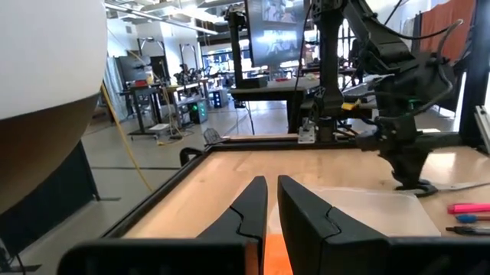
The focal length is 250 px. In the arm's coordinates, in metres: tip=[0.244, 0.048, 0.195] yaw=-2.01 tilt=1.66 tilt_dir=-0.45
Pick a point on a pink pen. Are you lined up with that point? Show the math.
Pink pen: at (460, 208)
Going straight down, the gripper lands: below the image
Error right in the image: about 0.314 m
Error up in the image: about 0.254 m
Image right, in the arm's axes = (cos(yaw), sin(yaw)) = (cos(-2.01), sin(-2.01)) = (-0.425, -0.905)
Image up, in the arm's axes = (-sin(yaw), cos(yaw)) = (0.905, -0.425)
Move = error right * image right + error up * image up = 0.314 * (-0.425, -0.905) + 0.254 * (0.905, -0.425) = (0.096, -0.392) m
Goal = tip + move = (0.244, 0.048) + (0.096, -0.392) = (0.340, -0.344) m
Distance to move = sqrt(0.096^2 + (-0.392)^2) = 0.404 m
Lined up (within 0.02 m)? 0.404 >= 0.02, so no
